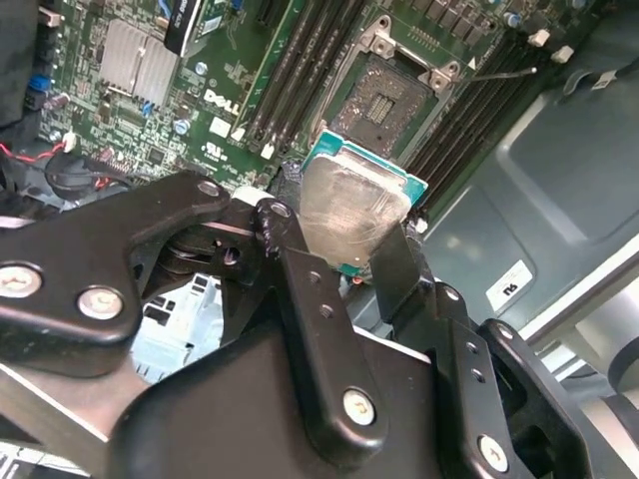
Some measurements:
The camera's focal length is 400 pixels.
| range to the spot at (231, 369) | 2.5 in |
| estimated depth of the chip at (354, 195) | 5.6 in |
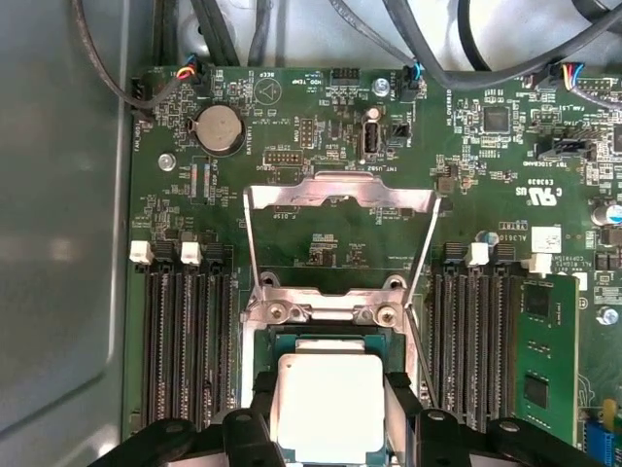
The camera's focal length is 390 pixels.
| range to the green board at (321, 126) | 6.7 in |
| estimated depth of the cpu chip at (326, 389) | 6.1 in |
